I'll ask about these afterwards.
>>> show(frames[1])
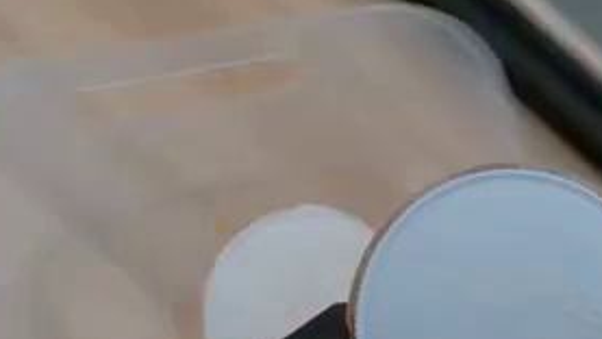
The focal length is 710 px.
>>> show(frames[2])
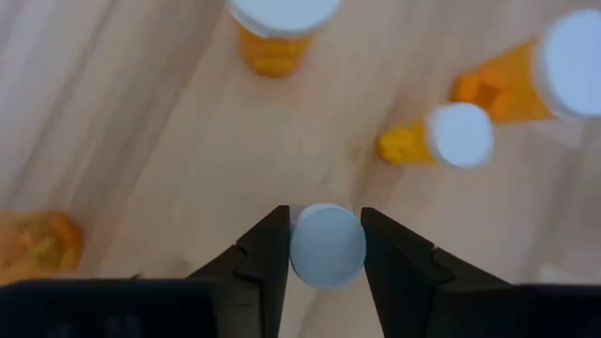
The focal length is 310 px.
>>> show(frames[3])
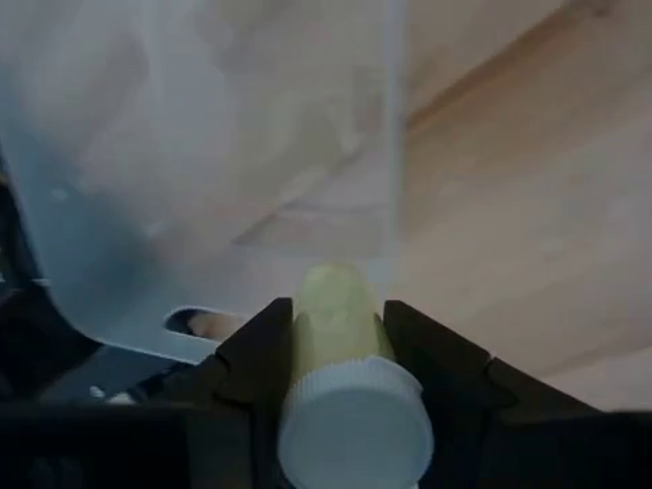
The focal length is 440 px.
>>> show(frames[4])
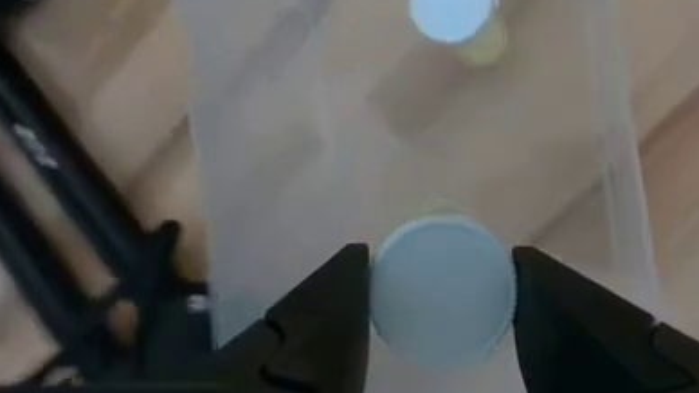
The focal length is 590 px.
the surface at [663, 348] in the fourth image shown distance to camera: 6 cm
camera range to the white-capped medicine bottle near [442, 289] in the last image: 11 cm
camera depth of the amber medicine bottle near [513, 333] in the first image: 9 cm
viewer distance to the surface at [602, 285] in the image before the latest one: 20 cm
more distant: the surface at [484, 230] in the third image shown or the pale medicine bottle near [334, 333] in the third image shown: The surface at [484, 230] in the third image shown
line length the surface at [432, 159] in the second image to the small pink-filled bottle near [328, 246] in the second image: 6 cm
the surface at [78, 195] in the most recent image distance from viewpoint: 31 cm
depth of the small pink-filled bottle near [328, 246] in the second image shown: 10 cm
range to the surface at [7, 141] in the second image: 15 cm
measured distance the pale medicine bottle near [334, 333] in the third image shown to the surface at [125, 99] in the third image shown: 20 cm
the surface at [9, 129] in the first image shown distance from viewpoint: 25 cm
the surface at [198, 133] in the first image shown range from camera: 25 cm
